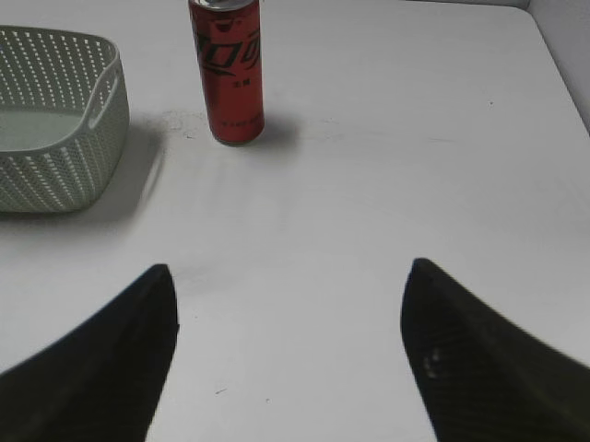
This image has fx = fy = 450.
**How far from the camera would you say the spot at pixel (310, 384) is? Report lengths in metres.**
Roughly 0.300 metres from the viewpoint.

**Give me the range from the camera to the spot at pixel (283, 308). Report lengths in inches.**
It's about 13.1 inches away.

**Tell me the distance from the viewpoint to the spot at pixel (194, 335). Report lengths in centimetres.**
The camera is 32.0 centimetres from the spot at pixel (194, 335).

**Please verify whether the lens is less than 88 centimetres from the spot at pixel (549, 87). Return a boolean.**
true

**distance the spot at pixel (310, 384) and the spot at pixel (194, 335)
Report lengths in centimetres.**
~8.8 centimetres

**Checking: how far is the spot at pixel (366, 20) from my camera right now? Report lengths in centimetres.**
That's 57.9 centimetres.

